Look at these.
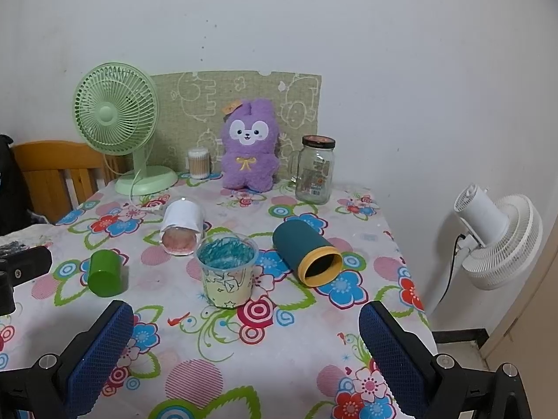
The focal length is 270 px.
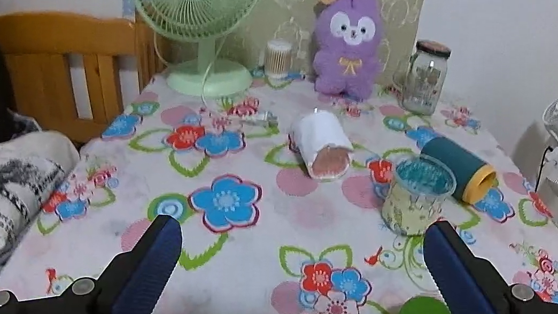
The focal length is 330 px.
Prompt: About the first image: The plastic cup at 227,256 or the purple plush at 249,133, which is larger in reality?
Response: The purple plush

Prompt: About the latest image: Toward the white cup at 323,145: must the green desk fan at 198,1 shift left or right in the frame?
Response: Right

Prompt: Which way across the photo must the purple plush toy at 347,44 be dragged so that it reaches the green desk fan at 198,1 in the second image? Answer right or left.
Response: Left

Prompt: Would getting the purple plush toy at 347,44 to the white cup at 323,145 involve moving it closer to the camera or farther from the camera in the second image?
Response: Closer

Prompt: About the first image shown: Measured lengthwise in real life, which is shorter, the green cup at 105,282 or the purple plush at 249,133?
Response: The green cup

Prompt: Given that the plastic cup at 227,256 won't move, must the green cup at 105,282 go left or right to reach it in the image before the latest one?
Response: Right

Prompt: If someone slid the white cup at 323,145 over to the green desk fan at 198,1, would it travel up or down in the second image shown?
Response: Up

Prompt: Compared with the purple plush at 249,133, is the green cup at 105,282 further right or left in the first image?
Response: Left

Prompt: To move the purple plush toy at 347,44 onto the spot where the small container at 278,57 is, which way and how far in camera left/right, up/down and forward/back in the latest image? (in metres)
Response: Left: 0.141m, then down: 0.014m, then forward: 0.065m

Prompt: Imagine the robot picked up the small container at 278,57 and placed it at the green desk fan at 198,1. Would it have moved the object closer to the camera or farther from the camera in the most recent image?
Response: Closer

